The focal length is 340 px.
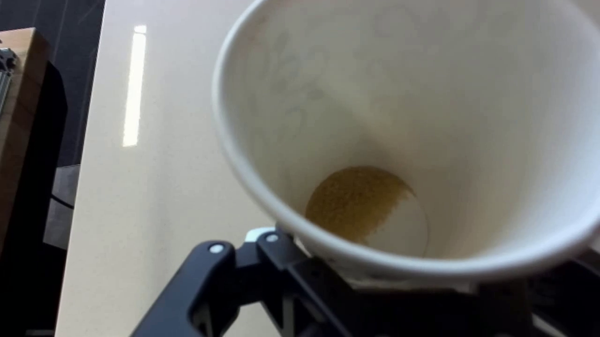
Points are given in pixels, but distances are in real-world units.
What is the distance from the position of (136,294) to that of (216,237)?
47 millimetres

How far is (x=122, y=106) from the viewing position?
22.0cm

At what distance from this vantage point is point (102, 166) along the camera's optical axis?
203mm

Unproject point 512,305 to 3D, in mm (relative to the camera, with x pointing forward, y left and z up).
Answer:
(81, -49, -32)

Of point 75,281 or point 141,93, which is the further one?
point 141,93

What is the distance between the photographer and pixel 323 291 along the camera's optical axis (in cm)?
8.5

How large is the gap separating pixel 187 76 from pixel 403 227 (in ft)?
0.54

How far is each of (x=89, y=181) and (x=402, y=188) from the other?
0.18 metres

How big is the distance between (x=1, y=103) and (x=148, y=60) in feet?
0.92

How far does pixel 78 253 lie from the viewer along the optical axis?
0.18m

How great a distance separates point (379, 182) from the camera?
0.18m

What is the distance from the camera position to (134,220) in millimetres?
187

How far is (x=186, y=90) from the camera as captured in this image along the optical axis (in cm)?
22.3

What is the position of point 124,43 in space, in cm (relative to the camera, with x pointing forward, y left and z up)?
(24.2, 12.4, 8.9)

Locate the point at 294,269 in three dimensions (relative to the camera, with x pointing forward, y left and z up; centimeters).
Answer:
(9.3, 0.2, -2.7)

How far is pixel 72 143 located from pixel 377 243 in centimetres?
135.3

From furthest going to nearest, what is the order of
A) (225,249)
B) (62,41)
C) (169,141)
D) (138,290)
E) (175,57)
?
1. (62,41)
2. (175,57)
3. (169,141)
4. (138,290)
5. (225,249)

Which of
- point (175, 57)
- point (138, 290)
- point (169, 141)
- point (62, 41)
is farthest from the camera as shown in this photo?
point (62, 41)

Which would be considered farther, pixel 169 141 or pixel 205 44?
pixel 205 44

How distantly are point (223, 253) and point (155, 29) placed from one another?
0.20m

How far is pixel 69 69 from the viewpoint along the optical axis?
135.4cm

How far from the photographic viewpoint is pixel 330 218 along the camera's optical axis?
17.6cm

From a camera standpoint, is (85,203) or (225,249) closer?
(225,249)
